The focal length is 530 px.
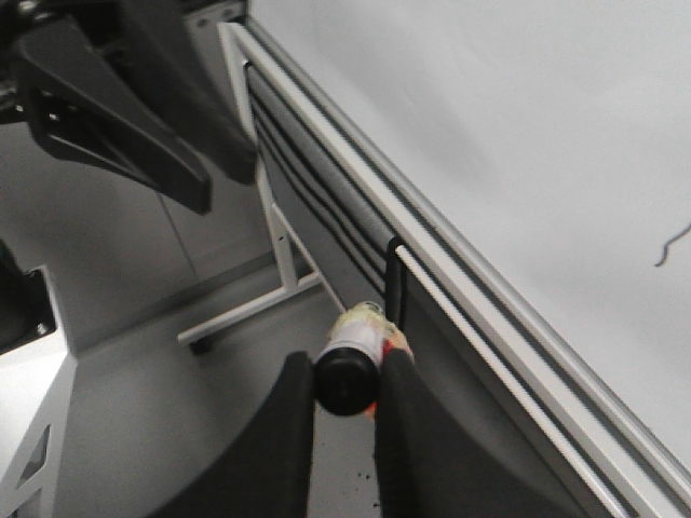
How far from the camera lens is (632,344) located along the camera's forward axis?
0.951 feet

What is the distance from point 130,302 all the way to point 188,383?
24.1 cm

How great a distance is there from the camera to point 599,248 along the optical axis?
281mm

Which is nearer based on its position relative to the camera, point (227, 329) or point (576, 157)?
point (576, 157)

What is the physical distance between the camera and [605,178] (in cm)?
25.8

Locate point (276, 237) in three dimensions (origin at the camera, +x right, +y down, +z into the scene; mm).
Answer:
(-160, -22, 1159)

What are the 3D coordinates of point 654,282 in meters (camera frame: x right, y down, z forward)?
(0.147, 0.017, 0.258)

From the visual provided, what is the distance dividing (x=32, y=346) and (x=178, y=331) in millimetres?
932

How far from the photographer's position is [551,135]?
0.278 meters

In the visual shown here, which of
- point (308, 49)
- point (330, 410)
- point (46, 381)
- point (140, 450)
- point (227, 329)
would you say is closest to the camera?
point (330, 410)

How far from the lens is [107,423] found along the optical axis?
123.5cm

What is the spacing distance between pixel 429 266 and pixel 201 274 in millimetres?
951

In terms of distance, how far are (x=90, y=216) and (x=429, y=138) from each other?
0.846m

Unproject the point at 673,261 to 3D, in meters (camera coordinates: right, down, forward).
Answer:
(0.148, 0.006, 0.244)

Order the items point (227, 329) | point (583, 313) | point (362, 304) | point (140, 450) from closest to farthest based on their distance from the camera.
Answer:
1. point (362, 304)
2. point (583, 313)
3. point (140, 450)
4. point (227, 329)

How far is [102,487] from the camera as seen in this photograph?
114.2 centimetres

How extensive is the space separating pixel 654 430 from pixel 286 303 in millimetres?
1165

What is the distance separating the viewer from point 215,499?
2.52 inches

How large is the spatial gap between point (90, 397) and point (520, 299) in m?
1.213

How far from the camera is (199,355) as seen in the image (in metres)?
1.333

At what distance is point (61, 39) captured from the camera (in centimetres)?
16.8

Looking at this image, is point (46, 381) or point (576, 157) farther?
point (46, 381)

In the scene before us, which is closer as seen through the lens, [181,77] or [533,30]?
[181,77]
